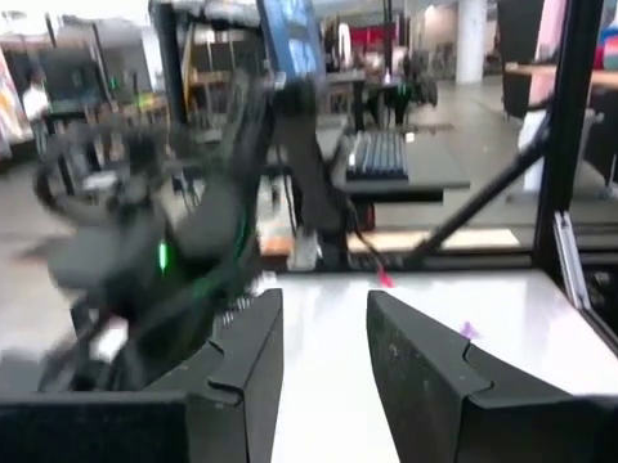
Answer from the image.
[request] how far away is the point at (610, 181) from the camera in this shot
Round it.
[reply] 320 centimetres
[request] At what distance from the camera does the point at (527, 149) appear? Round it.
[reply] 65 centimetres
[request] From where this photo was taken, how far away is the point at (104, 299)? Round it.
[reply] 23 centimetres
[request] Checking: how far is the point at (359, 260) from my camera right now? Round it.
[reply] 77 centimetres
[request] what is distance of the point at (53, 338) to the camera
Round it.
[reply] 205 centimetres
